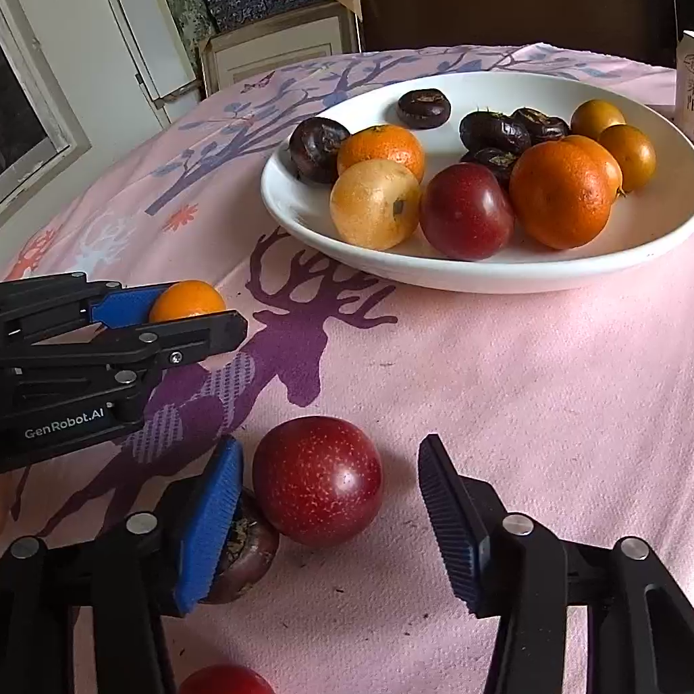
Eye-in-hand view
Prompt: Which side of the image centre has room free of the plate at column 485, row 268, right or left?
Response: Left.

Prompt: Moving the plate at column 485, row 268 which way, left or right, would make it less off-centre in the picture?
Response: Left.

